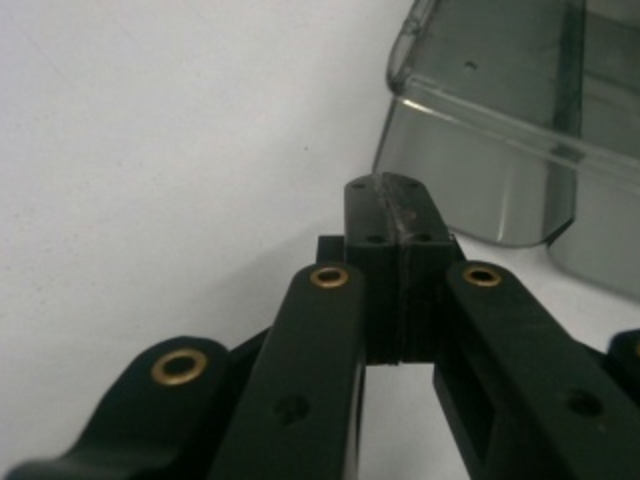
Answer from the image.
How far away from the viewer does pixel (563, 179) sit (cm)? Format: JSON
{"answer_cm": 16.5}
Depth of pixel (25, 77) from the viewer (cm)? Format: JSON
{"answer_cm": 15.4}
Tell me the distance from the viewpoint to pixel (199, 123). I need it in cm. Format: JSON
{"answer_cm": 15.3}
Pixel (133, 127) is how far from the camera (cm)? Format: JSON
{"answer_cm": 14.9}
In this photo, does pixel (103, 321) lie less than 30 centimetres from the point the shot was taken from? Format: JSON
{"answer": true}
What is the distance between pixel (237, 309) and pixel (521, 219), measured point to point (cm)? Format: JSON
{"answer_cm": 10.3}
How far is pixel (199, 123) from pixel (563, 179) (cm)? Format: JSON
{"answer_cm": 14.0}
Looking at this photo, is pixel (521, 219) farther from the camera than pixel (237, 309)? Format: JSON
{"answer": true}
